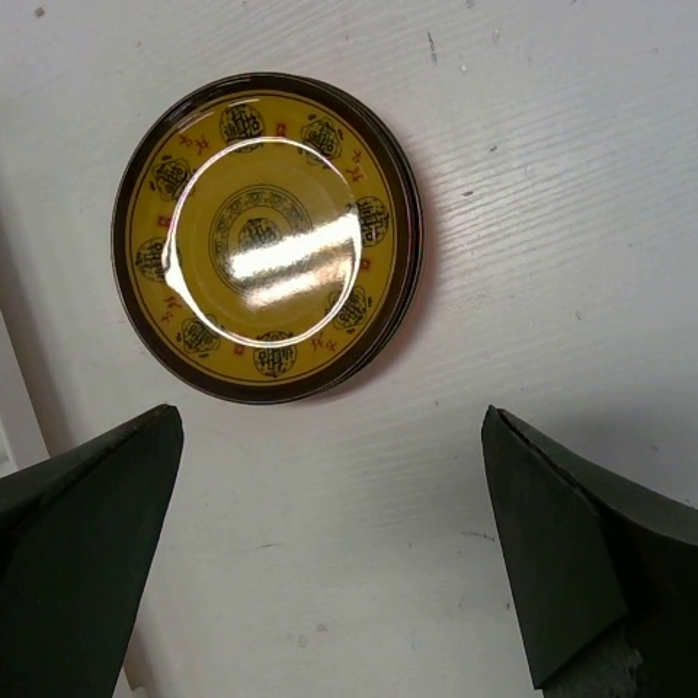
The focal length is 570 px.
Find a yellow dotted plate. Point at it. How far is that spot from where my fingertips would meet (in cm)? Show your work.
Where the fingertips would meet: at (330, 421), depth ≈ 14.9 cm
Yellow dotted plate: at (269, 217), depth ≈ 27.5 cm
Ahead = object depth − fingertip depth = 27.5 − 14.9 = 12.6 cm
Right of the fingertips ≈ -3.5 cm
Down from the fingertips ≈ -8.4 cm
Straight-line distance = √(ahead² + right² + down²) = √(12.6² + (-3.5)² + (-8.4)²) = 15.5 cm
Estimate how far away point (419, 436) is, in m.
0.278
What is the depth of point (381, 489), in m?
0.287
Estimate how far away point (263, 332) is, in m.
0.281
